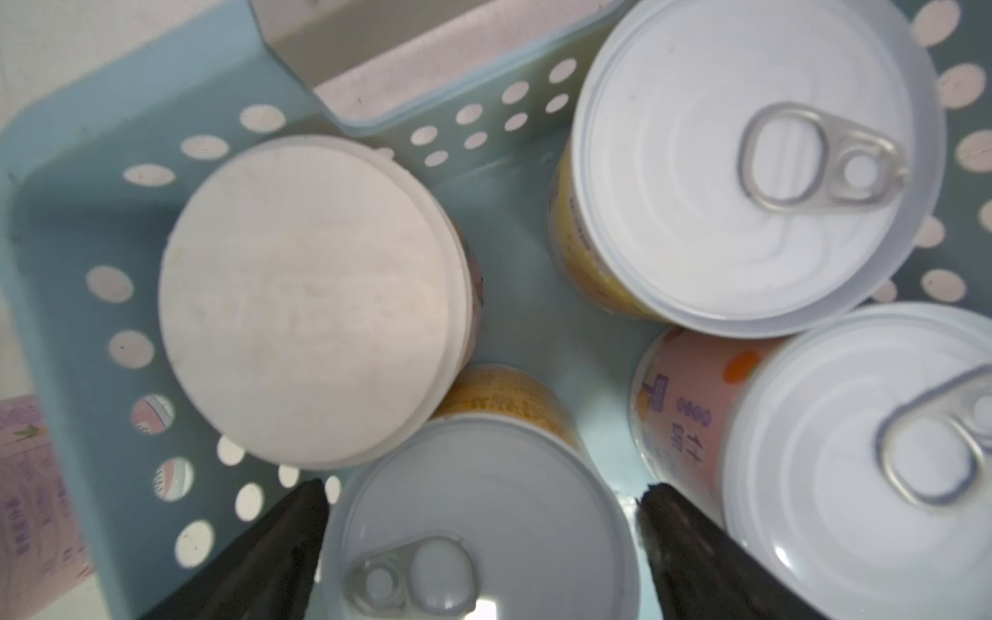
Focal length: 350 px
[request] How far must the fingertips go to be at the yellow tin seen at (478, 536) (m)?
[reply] Right now, the yellow tin seen at (478, 536) is 0.012 m from the gripper tips.
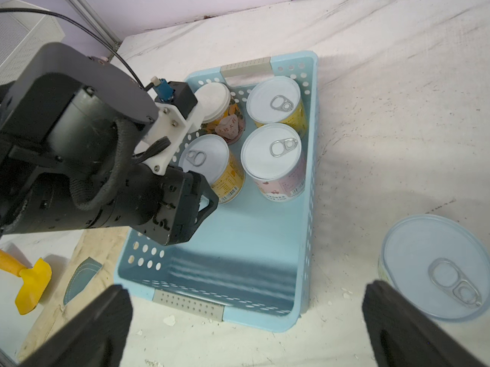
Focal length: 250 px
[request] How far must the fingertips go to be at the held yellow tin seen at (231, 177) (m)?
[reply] Right now, the held yellow tin seen at (231, 177) is 0.249 m from the gripper tips.
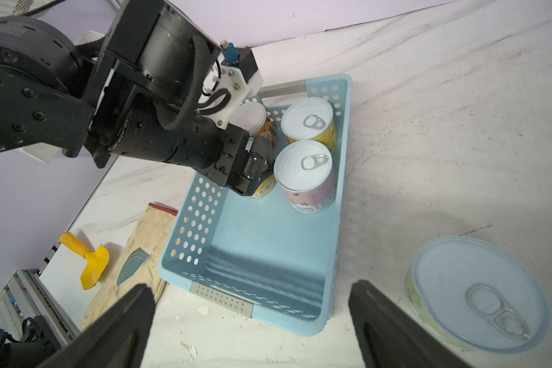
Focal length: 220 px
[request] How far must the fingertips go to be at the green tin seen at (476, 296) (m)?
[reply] Right now, the green tin seen at (476, 296) is 0.189 m from the gripper tips.
